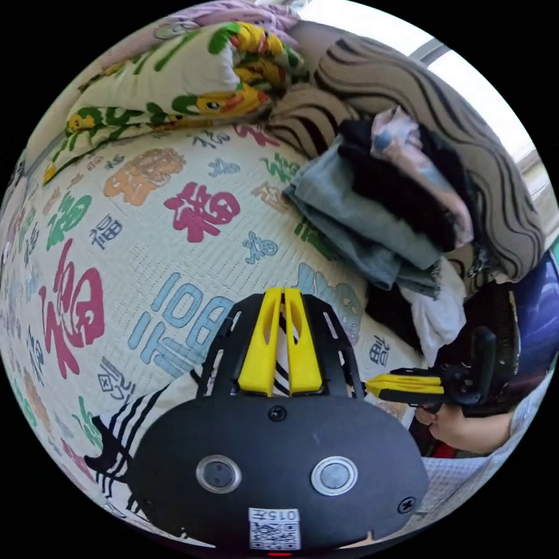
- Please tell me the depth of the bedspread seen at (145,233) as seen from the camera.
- About 199mm
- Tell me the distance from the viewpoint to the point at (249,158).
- About 325mm
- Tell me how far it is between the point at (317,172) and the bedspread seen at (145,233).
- About 310mm
